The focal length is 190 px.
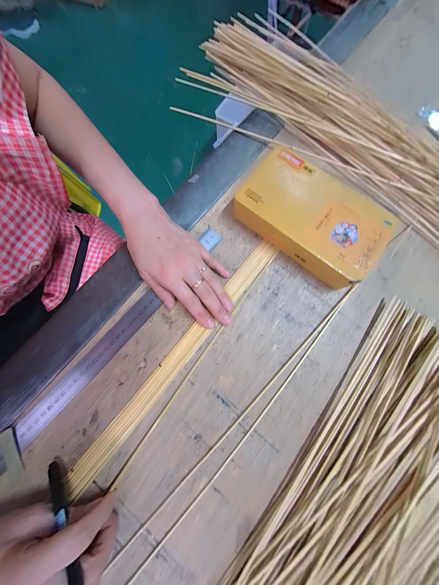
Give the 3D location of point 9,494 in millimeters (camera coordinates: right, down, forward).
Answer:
(-233, 224, 212)

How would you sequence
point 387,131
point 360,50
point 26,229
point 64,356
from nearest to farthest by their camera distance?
point 26,229, point 64,356, point 387,131, point 360,50

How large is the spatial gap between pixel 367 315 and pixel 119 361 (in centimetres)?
32.4

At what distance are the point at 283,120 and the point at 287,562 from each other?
0.541 m

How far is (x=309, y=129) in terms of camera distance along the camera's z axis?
29.4 centimetres

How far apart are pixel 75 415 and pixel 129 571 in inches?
6.44

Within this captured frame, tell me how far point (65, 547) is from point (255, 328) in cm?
25.4

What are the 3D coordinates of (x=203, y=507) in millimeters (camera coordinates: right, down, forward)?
(-18, 237, 210)

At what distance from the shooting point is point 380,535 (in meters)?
0.172

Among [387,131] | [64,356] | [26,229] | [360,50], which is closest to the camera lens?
[26,229]

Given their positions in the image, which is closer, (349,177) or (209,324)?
(209,324)

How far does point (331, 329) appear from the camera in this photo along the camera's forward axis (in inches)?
9.63

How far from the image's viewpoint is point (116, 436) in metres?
0.221

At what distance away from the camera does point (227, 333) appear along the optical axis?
24.6 centimetres

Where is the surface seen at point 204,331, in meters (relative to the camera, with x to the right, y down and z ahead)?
(-0.019, 0.050, 0.245)

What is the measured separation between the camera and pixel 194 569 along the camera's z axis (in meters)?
0.197

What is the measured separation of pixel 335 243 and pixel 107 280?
29.3cm

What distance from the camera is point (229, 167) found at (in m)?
0.288

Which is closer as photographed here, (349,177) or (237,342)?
(237,342)

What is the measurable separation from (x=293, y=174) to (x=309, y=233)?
0.274 feet

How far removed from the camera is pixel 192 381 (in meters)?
0.234

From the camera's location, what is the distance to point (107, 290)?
253mm

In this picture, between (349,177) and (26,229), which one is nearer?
(26,229)
